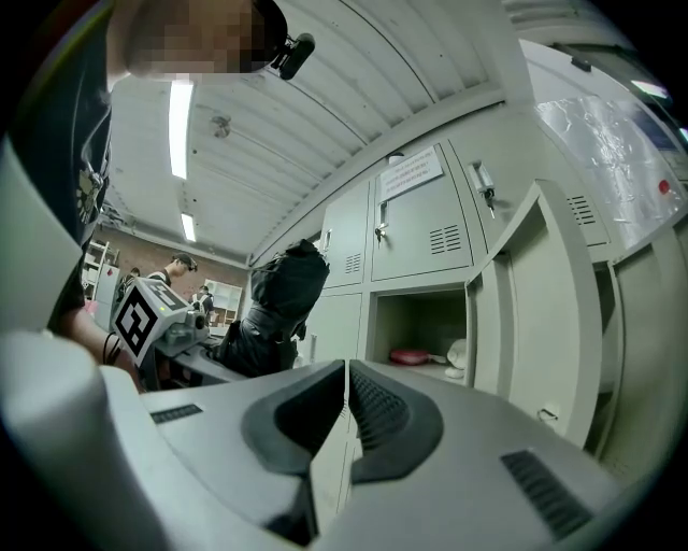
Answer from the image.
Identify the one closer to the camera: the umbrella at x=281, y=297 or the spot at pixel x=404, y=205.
umbrella at x=281, y=297
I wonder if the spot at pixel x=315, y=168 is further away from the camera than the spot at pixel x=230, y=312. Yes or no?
No
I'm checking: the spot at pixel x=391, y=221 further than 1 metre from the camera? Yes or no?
No
